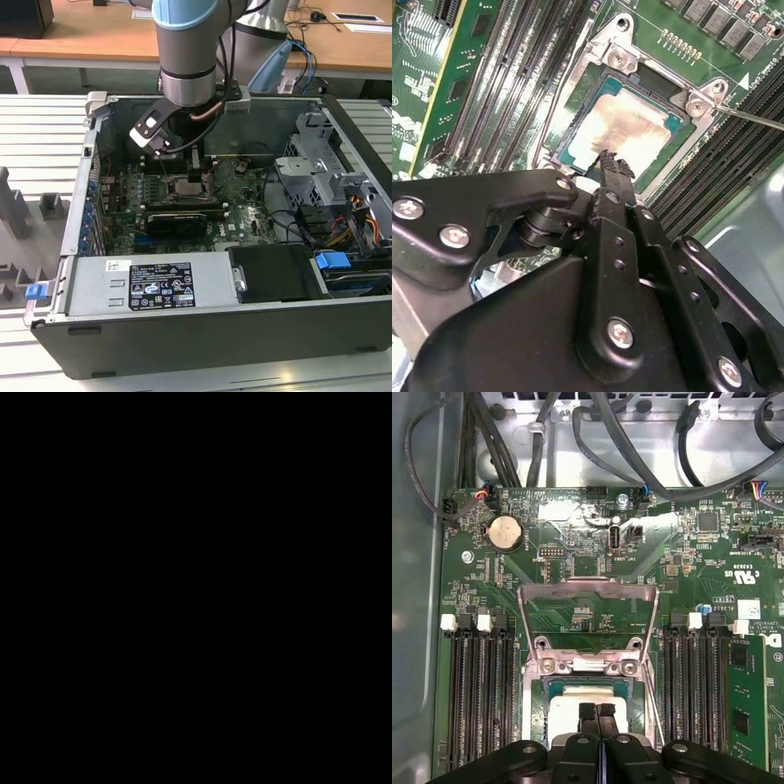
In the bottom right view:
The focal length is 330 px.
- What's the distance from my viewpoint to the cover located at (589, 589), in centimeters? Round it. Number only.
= 19
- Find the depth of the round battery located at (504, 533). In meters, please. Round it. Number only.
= 0.19
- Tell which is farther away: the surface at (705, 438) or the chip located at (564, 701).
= surface at (705, 438)
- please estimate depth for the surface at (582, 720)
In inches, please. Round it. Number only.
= 6
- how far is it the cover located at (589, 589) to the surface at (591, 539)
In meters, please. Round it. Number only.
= 0.03
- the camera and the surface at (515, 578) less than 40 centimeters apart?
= yes
